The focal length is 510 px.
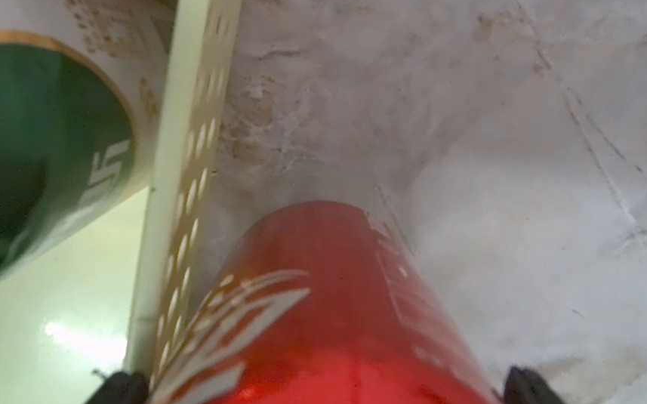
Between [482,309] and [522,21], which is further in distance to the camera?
[482,309]

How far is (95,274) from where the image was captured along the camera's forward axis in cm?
18.6

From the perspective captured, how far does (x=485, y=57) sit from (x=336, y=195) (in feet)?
0.23

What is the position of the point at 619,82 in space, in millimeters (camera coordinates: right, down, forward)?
(103, -39, 172)

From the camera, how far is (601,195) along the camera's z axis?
0.18m

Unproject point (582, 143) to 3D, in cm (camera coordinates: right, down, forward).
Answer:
(9.1, -2.0, 17.7)

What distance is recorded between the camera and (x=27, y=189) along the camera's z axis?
0.08 meters

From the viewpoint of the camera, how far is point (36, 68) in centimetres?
7.3

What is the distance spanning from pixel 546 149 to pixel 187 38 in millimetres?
136

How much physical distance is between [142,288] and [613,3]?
169 millimetres

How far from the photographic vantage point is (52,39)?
0.08m

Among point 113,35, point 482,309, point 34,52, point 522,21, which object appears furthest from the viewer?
point 482,309

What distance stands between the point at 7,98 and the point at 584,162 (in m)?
0.17

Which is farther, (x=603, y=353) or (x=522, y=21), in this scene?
(x=603, y=353)

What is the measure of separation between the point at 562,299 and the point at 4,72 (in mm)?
184

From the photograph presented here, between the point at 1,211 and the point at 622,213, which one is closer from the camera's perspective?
the point at 1,211

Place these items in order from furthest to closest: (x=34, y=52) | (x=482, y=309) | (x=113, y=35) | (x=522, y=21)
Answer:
(x=482, y=309) > (x=522, y=21) > (x=113, y=35) > (x=34, y=52)

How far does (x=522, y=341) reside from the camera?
0.19 metres

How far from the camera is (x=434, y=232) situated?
185 millimetres

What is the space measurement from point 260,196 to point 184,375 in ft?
0.36

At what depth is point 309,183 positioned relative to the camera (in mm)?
181

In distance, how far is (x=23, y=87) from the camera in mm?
71

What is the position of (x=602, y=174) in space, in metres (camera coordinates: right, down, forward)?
(0.098, -0.010, 0.180)
